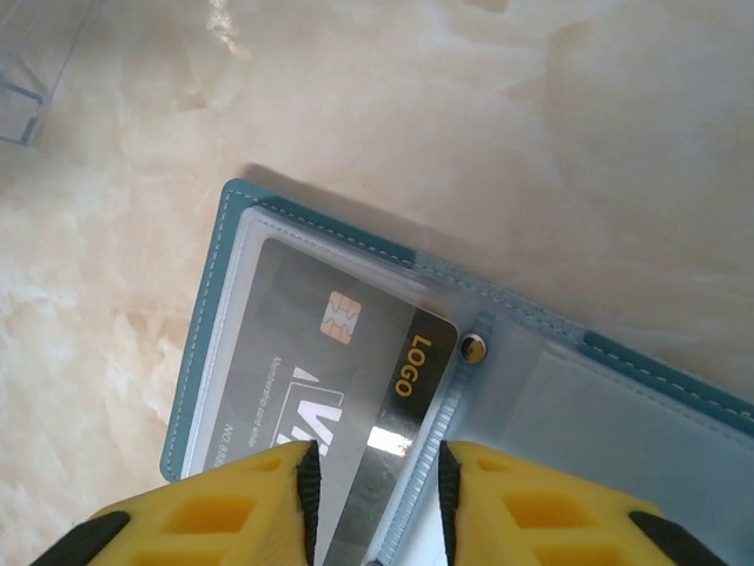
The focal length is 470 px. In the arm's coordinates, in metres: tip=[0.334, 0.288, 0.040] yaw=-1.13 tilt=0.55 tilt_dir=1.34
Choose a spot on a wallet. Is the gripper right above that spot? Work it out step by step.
Wallet: pixel (338, 336)
Where the gripper would land: (411, 430)
Error right in the image ≈ -0.018 m
Error up in the image ≈ 0.022 m
Image right, in the arm's axes = (cos(yaw), sin(yaw)) = (cos(-1.13), sin(-1.13)) = (0.427, -0.904)
Image up, in the arm's axes = (-sin(yaw), cos(yaw)) = (0.904, 0.427)
Move = error right × image right + error up × image up = -0.018 × (0.427, -0.904) + 0.022 × (0.904, 0.427) = (0.012, 0.026) m
Target = tip + move = (0.334, 0.288) + (0.012, 0.026) = (0.346, 0.314) m
Length of the move = √(0.012² + 0.026²) = 0.029 m
Lined up (within 0.02 m)? 0.029 ≥ 0.02, so no
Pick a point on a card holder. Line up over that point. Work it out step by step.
Card holder: pixel (561, 397)
Where the gripper would land: (411, 430)
Error right in the image ≈ 0.032 m
Error up in the image ≈ 0.012 m
Image right, in the arm's axes = (cos(yaw), sin(yaw)) = (cos(-1.13), sin(-1.13)) = (0.427, -0.904)
Image up, in the arm's axes = (-sin(yaw), cos(yaw)) = (0.904, 0.427)
Move = error right × image right + error up × image up = 0.032 × (0.427, -0.904) + 0.012 × (0.904, 0.427) = (0.025, -0.024) m
Target = tip + move = (0.334, 0.288) + (0.025, -0.024) = (0.359, 0.264) m
Length of the move = √(0.025² + (-0.024)²) = 0.035 m
Lined up before moving (within 0.02 m)? 0.035 ≥ 0.02, so no
